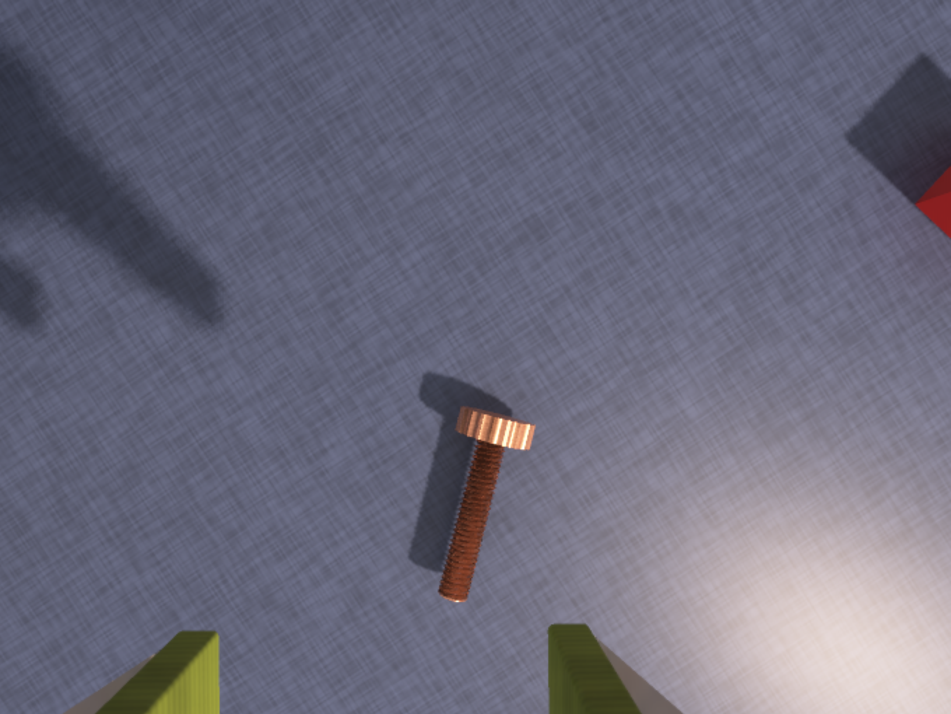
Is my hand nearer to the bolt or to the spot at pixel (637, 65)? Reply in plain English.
That would be the bolt.

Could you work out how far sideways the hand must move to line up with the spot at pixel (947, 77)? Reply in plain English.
Approximately 21.0 cm right.

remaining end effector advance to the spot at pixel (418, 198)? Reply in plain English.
Approximately 13.8 cm.

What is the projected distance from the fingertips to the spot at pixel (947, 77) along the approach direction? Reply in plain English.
13.4 cm along the approach axis.

